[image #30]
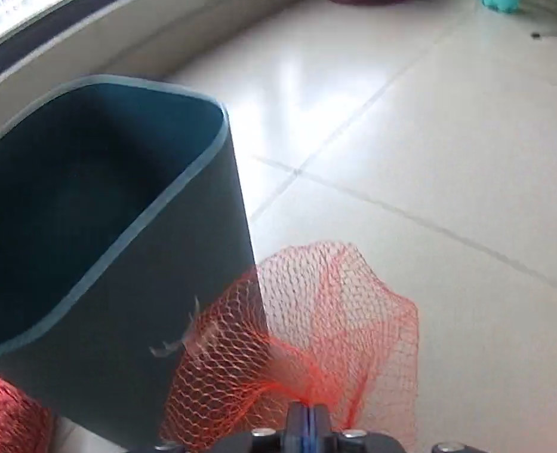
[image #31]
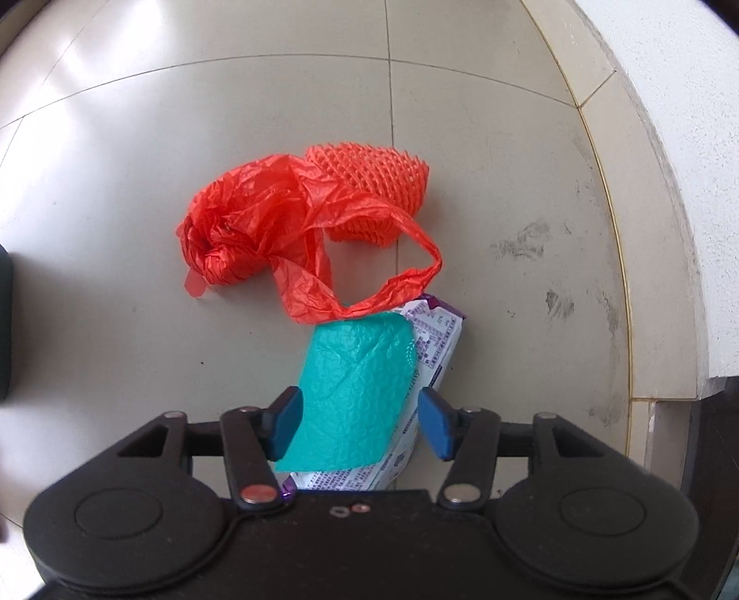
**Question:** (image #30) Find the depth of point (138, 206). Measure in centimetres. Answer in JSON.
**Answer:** {"result_cm": 45.8}

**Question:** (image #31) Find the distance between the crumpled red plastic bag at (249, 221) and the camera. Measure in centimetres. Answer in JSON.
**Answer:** {"result_cm": 20.4}

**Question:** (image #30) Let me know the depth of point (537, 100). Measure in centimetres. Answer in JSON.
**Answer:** {"result_cm": 79.9}

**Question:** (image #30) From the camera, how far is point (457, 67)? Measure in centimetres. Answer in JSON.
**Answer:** {"result_cm": 89.3}

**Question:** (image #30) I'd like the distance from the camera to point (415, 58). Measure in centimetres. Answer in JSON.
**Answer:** {"result_cm": 92.5}

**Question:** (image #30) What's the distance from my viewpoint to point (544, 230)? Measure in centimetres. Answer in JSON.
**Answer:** {"result_cm": 55.8}

